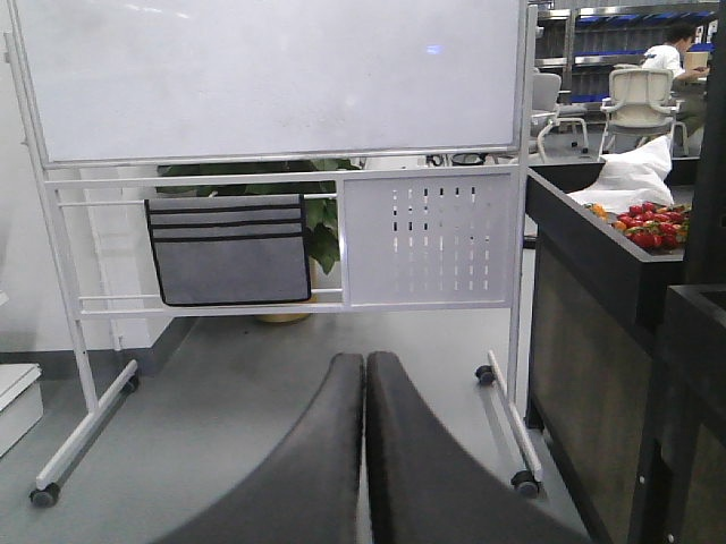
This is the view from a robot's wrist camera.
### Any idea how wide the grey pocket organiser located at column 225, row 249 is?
0.391m.

